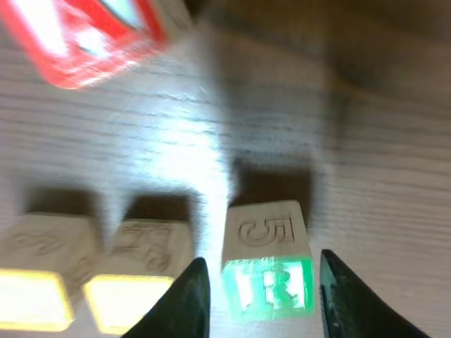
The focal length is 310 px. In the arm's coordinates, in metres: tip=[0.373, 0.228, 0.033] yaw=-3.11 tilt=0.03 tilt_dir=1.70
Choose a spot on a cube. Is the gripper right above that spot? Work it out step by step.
Cube: pixel (268, 261)
Where the gripper would land: (254, 275)
Offset right in the image ≈ 0.004 m
Offset up in the image ≈ 0.005 m
Image right, in the arm's axes = (cos(yaw), sin(yaw)) = (cos(-3.11), sin(-3.11)) = (-1.000, -0.032)
Image up, in the arm's axes = (-sin(yaw), cos(yaw)) = (0.032, -1.000)
Move = offset right × image right + offset up × image up = 0.004 × (-1.000, -0.032) + 0.005 × (0.032, -1.000) = (-0.004, -0.005) m
Target = tip + move = (0.373, 0.228) + (-0.004, -0.005) = (0.369, 0.223) m
Distance to move = √((-0.004)² + (-0.005)²) = 0.006 m
Lined up (within 0.02 m)? 0.006 < 0.02, so yes
